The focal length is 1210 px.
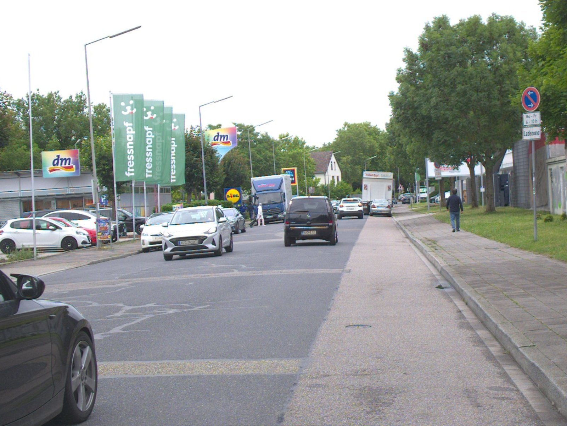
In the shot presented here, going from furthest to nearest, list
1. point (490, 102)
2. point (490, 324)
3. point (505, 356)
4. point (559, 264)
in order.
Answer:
1. point (490, 102)
2. point (559, 264)
3. point (490, 324)
4. point (505, 356)

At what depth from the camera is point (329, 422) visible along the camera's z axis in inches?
321

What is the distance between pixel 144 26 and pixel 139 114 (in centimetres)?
763

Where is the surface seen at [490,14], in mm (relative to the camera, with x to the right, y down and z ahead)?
(10602, -10099, 62043)

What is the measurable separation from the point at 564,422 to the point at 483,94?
172 feet

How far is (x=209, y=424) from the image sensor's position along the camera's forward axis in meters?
8.19

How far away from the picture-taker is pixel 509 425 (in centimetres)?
815

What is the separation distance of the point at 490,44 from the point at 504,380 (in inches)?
2071

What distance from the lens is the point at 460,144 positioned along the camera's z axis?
61.2 metres

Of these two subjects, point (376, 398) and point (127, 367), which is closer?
point (376, 398)

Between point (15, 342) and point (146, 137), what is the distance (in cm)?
4967

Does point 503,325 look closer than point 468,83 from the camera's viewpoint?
Yes

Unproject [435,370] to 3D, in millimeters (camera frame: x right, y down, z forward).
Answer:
(1336, 1375, 10659)

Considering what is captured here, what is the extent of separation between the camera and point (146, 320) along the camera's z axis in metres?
15.4

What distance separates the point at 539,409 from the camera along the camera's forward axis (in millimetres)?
8936

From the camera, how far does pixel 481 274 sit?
20.8 metres

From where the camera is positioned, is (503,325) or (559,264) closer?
(503,325)

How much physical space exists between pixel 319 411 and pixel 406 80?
57.2m

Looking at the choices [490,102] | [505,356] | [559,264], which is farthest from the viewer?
[490,102]

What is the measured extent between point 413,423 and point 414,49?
186ft

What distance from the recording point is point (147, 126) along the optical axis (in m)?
56.2

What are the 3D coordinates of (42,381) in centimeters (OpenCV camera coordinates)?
(-143, 99, 722)

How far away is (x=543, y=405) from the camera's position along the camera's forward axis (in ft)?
29.6
